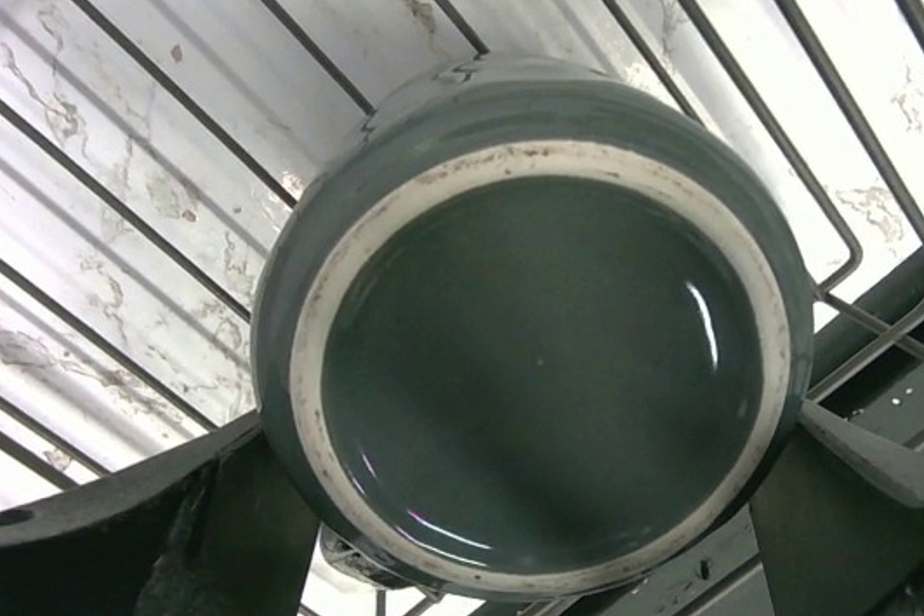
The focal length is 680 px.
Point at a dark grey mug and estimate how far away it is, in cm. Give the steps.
Location: (534, 356)
Edges: (256, 296), (811, 365)
Span in the image = √((811 - 256)² + (365 - 296)²) = 559 px
Real span ≈ 8.2 cm
Depth = focal length × real span / span in the image = 680 × 8.2 / 559 = 10.0 cm
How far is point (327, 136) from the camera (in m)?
0.185
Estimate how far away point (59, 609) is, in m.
0.064
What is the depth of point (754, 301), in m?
0.097
